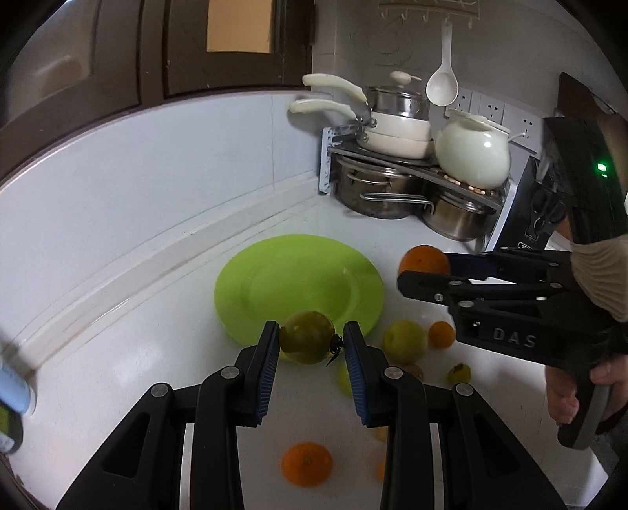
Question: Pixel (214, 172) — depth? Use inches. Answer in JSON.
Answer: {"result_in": 13.8}

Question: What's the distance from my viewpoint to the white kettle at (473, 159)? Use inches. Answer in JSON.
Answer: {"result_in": 12.1}

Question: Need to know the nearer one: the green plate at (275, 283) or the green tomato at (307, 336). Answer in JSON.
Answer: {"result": "green tomato"}

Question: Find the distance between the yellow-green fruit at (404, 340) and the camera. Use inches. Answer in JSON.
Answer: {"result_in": 8.7}

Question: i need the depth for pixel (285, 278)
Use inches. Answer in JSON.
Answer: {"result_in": 13.3}

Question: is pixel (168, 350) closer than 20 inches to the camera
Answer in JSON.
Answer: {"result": true}

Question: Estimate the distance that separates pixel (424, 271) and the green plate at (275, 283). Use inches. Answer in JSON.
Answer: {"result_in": 8.6}

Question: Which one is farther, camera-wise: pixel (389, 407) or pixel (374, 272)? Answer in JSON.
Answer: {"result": "pixel (374, 272)"}

